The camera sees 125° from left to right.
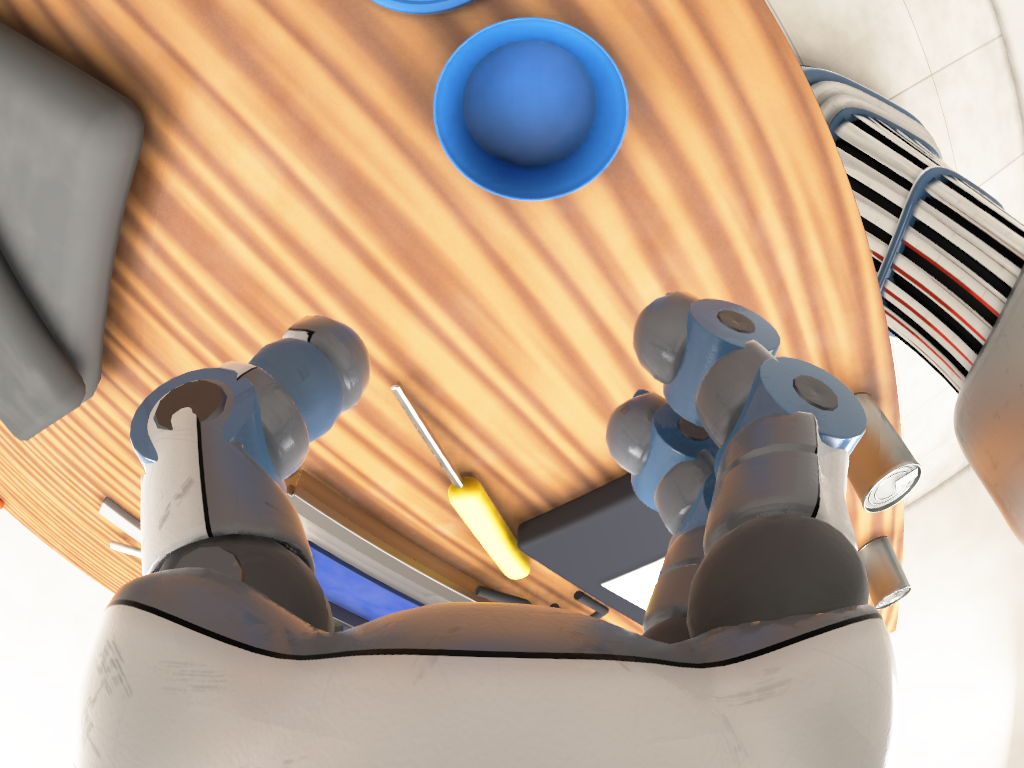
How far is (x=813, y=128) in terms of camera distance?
0.712 feet

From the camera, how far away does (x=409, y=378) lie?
0.341m

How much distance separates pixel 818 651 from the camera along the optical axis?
0.033 metres

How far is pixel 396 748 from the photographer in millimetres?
24

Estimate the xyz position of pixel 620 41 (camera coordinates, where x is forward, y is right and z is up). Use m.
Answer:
(0.199, 0.058, 0.182)

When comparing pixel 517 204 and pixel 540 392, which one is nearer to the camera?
pixel 517 204

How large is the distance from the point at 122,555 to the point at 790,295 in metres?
1.010

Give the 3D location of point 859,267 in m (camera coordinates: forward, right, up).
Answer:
(0.271, 0.254, 0.085)

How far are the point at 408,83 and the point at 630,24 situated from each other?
0.407 ft

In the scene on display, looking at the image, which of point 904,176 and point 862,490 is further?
point 904,176

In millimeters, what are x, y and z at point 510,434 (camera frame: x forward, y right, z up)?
(374, -1, -40)

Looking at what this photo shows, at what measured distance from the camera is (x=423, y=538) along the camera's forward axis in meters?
0.472

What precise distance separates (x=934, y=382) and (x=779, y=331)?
5.636 ft

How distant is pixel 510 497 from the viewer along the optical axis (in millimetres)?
425

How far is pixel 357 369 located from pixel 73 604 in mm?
1982

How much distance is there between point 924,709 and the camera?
110.6 cm

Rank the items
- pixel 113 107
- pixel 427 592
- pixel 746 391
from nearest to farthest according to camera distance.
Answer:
pixel 746 391 → pixel 113 107 → pixel 427 592

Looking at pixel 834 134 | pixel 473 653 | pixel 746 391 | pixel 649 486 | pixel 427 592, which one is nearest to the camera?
pixel 473 653

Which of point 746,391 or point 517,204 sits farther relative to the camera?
point 517,204

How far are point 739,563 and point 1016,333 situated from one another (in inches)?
24.01

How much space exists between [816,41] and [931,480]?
2116mm

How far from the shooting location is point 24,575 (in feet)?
2.998

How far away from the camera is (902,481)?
28.7 centimetres
